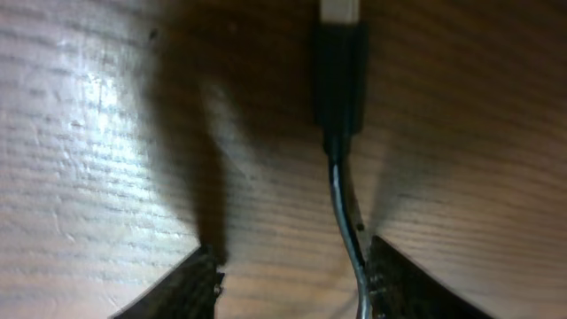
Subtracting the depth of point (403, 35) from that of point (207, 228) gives 2.4 centimeters.
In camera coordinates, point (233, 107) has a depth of 6.7 centimeters.
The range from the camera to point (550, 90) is 7.9 centimeters.
